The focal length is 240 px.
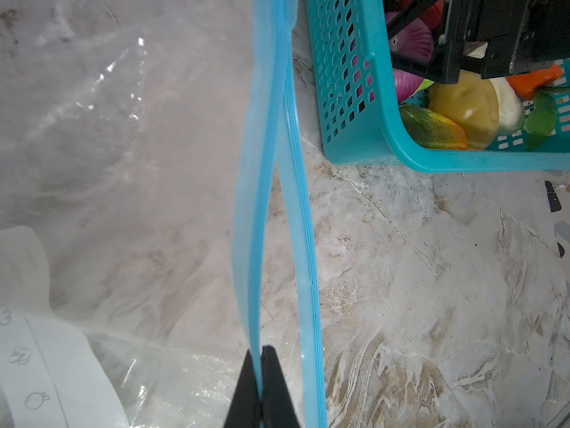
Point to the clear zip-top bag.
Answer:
(105,165)

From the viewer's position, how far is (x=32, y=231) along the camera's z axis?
0.140 meters

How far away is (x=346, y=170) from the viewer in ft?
0.877

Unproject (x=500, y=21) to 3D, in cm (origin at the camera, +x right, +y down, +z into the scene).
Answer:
(12.3, -10.4, 16.2)

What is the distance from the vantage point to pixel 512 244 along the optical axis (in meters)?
0.396

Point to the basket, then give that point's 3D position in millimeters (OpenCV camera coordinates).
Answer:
[348,91], at (48, -89, 201)

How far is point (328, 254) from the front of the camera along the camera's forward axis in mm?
245

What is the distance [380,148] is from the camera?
0.183m

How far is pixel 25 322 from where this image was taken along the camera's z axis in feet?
0.433

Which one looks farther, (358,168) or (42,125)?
(358,168)

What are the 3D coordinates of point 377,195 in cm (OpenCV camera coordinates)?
(10.0, -1.8, 28.3)

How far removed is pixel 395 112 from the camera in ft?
0.544

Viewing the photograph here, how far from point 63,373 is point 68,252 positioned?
7.3 centimetres

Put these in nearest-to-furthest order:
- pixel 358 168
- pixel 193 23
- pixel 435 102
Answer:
pixel 193 23 → pixel 358 168 → pixel 435 102

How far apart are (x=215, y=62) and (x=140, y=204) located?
0.438 feet

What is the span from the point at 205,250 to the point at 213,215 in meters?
0.028

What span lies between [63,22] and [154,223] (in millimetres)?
148

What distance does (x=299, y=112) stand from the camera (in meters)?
0.248

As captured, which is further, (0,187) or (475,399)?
(475,399)
